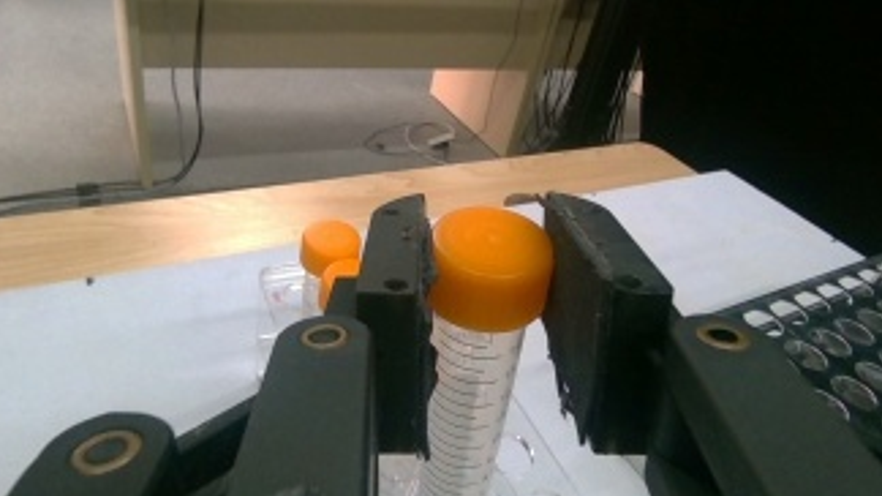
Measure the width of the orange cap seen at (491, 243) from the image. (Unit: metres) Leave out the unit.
0.019
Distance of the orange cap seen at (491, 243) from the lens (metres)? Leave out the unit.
0.100
